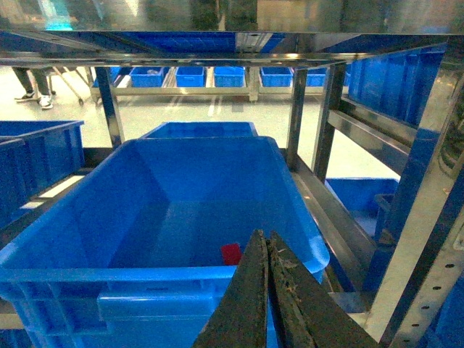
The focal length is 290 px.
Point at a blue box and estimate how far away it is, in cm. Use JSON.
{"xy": [147, 221], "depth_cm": 63.1}
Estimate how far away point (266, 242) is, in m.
0.09
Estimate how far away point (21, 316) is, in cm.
28.7
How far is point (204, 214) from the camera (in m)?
0.66
